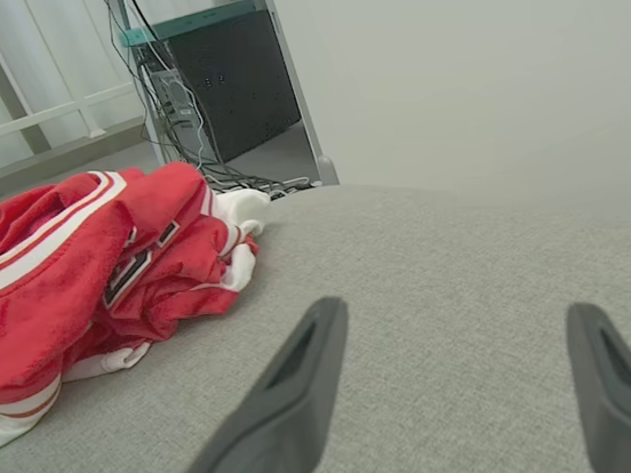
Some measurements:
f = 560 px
Estimate how far from the lens the garment at (55, 294) is.
around 349 millimeters
Between the spot at (45, 216) and the garment at (55, 294), how far is it?
around 62 millimeters
Please report how much more distance separates the camera from the spot at (372, 39) than from the spot at (28, 229).
around 512 millimeters
For the spot at (289, 470) and the spot at (68, 109), which is farther from the camera?
the spot at (68, 109)
